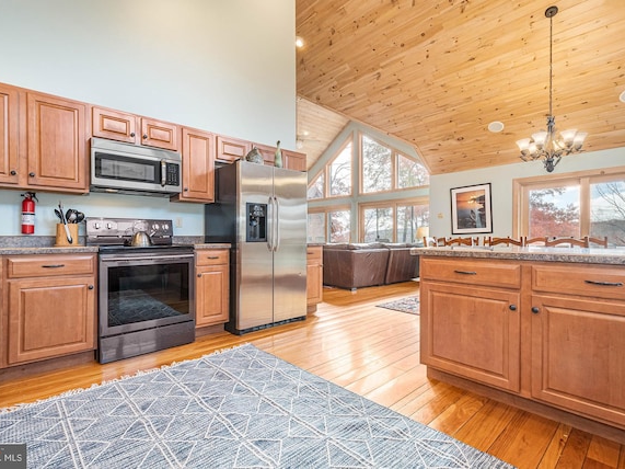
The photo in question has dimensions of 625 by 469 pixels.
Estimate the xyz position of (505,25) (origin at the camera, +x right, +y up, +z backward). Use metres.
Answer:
(2.64, 2.87, -4.41)

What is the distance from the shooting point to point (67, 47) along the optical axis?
263cm

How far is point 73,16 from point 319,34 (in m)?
3.76

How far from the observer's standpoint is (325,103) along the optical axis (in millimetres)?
6801

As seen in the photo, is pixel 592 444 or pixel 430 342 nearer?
pixel 592 444

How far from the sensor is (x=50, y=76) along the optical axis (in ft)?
8.37

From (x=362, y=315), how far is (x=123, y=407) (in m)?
2.82

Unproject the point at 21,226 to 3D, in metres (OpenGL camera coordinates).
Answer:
(-2.37, 0.07, -2.45)

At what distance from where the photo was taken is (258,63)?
13.1 ft

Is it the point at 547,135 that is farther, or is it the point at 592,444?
the point at 547,135

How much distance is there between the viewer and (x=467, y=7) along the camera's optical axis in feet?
14.1

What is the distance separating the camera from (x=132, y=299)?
2582mm

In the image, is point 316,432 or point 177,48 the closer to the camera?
point 316,432

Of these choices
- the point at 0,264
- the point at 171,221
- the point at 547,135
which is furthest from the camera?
the point at 547,135

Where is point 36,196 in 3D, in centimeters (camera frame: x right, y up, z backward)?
(-230, 31, -251)

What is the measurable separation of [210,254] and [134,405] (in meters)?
1.53

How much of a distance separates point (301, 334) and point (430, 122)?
16.9ft

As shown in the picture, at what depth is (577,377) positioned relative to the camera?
64.3 inches

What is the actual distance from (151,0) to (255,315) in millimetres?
3406

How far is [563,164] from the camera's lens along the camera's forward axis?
5.75 metres

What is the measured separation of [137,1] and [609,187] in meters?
7.27

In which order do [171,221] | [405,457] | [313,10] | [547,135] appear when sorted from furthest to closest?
[313,10]
[547,135]
[171,221]
[405,457]

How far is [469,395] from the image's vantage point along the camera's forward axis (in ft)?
6.74
